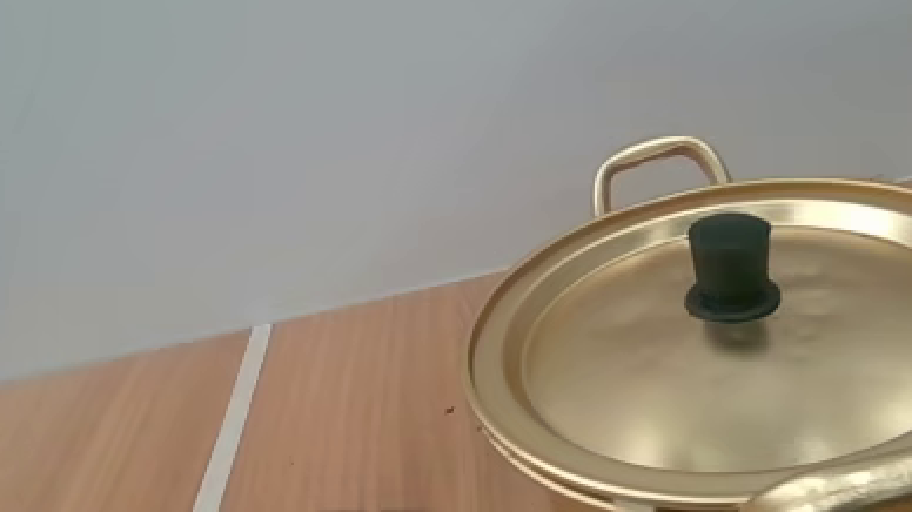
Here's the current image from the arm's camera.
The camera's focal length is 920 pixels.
Q1. Suppose a robot drags the pot at (767, 384) a little to the right. Relative to the image, is that toward the centre or away from the centre?
A1. away from the centre

Q2. With the gripper at the image centre, which of its sides is more likely to bump the pot at (767, 384), left or right?
A2. right

